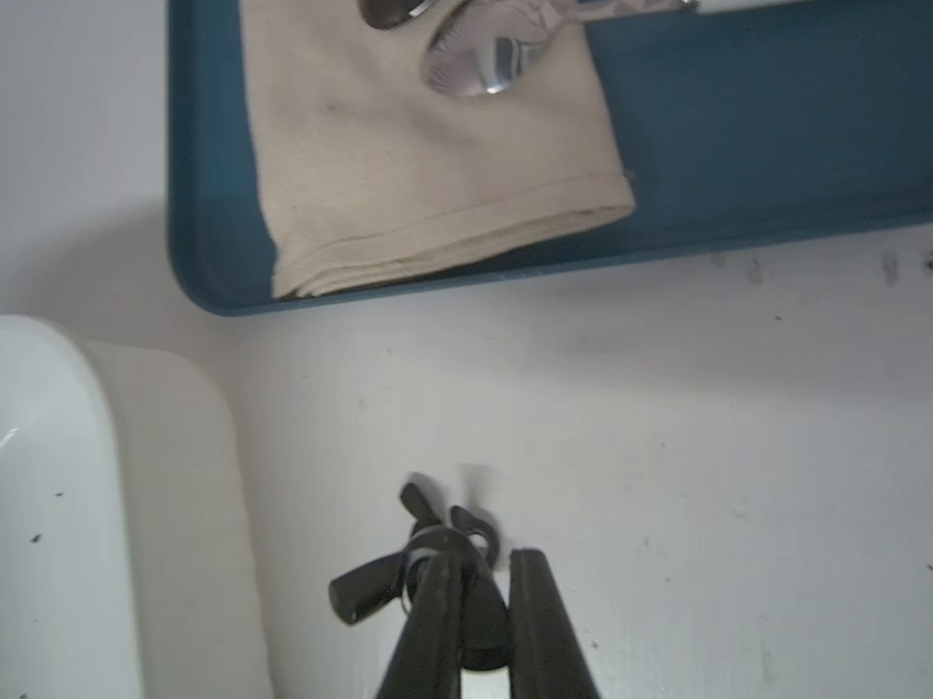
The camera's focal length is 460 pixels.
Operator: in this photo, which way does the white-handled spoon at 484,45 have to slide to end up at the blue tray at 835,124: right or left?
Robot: right
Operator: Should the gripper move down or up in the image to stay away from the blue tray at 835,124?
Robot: down
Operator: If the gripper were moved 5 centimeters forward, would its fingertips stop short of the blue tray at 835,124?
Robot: Yes
